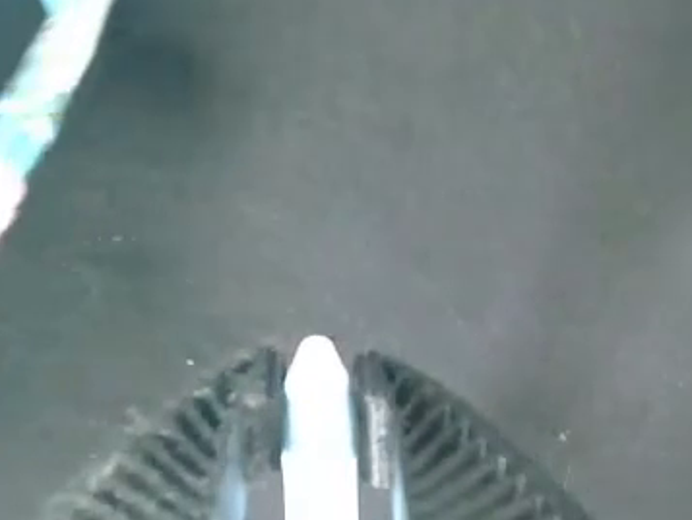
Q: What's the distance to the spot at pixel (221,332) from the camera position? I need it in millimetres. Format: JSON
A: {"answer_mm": 242}
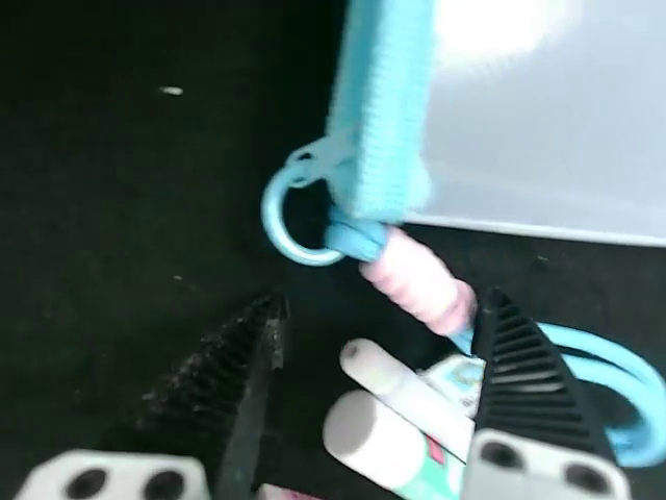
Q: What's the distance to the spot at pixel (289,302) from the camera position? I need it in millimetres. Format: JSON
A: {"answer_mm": 137}
